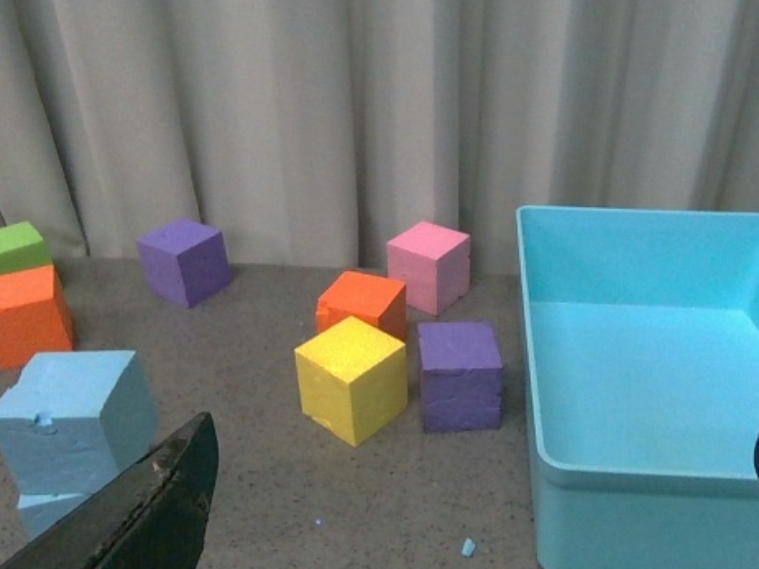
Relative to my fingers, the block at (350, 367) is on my left.
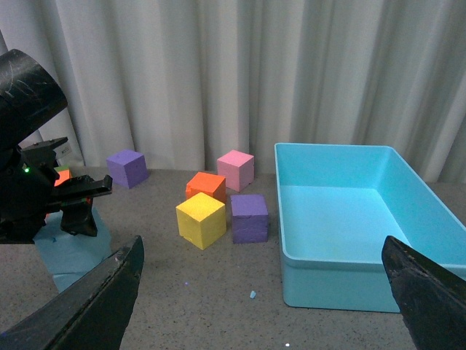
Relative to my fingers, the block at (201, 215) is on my left.
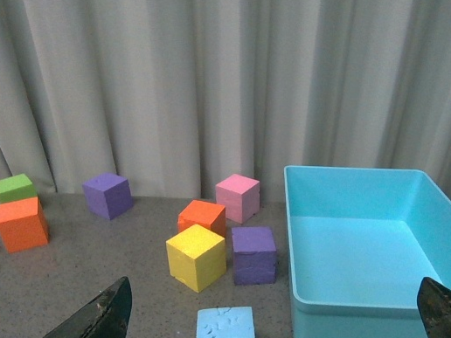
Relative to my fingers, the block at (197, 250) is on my left.
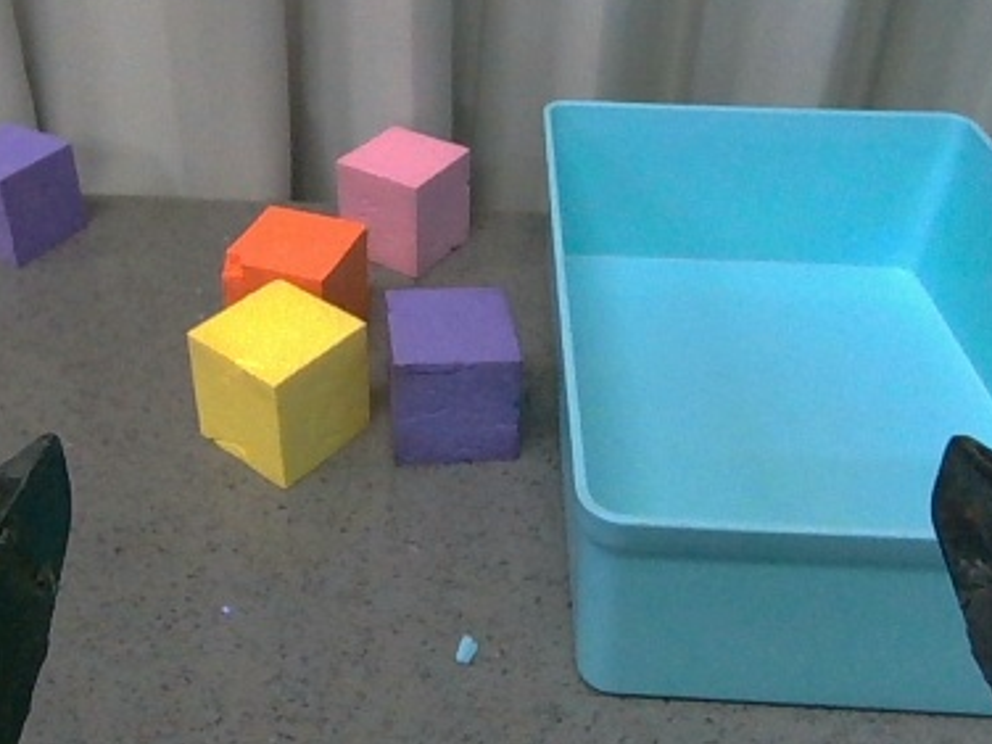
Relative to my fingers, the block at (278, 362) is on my left.
